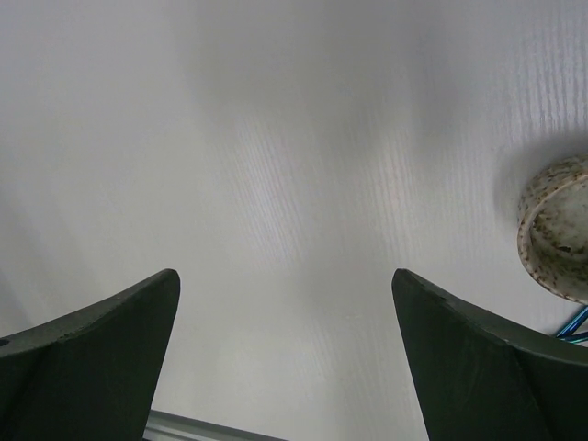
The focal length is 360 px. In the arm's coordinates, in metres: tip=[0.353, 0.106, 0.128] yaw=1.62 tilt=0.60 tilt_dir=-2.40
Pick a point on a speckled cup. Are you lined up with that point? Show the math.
Speckled cup: pixel (552, 239)
Spot straight below the gripper: (352, 193)
Gap right in the image ≈ 0.118 m
Gap up in the image ≈ -0.009 m
Image right, in the arm's axes = (cos(yaw), sin(yaw)) = (cos(1.62), sin(1.62)) = (-0.049, 0.999)
Image up, in the arm's axes = (-sin(yaw), cos(yaw)) = (-0.999, -0.049)
Move = gap right × image right + gap up × image up = 0.118 × (-0.049, 0.999) + (-0.009) × (-0.999, -0.049) = (0.003, 0.118) m
New position = tip + move = (0.353, 0.106) + (0.003, 0.118) = (0.356, 0.224) m
Distance to move = √(0.003² + 0.118²) = 0.118 m
Lined up (within 0.02 m)? 0.118 ≥ 0.02, so no
